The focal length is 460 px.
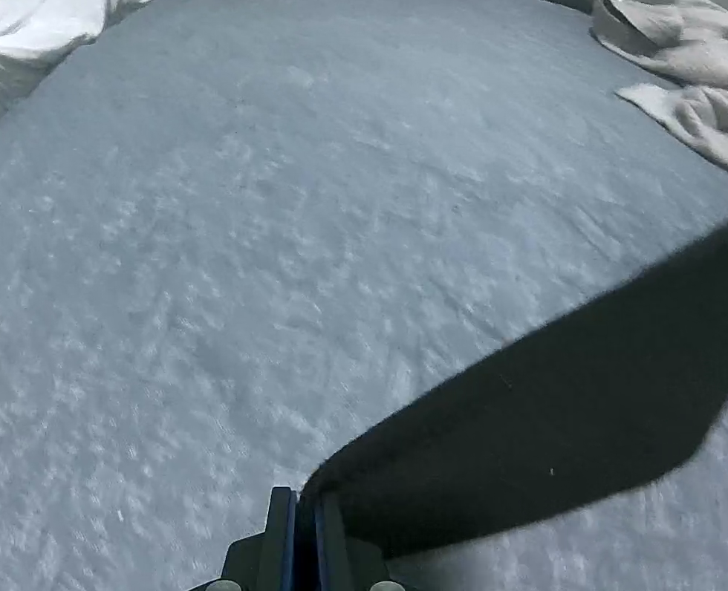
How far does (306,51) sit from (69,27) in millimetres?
446

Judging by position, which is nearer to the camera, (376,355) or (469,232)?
(376,355)

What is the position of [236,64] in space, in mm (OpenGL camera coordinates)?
(-135, 274, -466)

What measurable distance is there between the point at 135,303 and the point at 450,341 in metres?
0.191

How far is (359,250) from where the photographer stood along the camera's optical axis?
292 millimetres

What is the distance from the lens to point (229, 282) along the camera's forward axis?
0.272m

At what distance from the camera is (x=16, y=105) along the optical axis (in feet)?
1.483

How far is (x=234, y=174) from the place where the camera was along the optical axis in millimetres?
337

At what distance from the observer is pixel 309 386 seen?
0.233 meters

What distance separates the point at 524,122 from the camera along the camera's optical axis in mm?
401

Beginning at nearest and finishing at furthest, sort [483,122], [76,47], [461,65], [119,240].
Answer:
[119,240] → [483,122] → [461,65] → [76,47]

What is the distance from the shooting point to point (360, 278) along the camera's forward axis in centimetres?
27.9

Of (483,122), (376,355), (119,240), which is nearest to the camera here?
(376,355)

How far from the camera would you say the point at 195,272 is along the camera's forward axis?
275 millimetres

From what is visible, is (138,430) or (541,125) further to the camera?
(541,125)

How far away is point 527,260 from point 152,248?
0.828ft

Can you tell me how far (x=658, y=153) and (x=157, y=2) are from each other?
0.831m

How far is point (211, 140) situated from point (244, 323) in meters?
0.201

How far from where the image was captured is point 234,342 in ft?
0.805

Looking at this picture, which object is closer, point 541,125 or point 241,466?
point 241,466

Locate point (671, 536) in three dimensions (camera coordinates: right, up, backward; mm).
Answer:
(180, -122, -187)

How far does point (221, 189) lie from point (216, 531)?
24.1 centimetres

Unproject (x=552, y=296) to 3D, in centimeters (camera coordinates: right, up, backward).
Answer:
(12.2, 0.3, -27.7)
